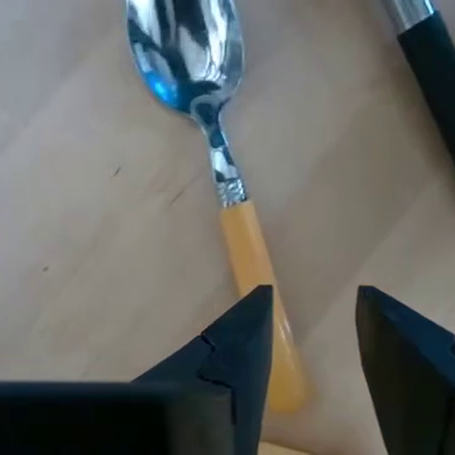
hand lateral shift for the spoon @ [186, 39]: left 4cm
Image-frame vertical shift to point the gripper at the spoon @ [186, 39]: up
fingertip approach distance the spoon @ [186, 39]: 6cm
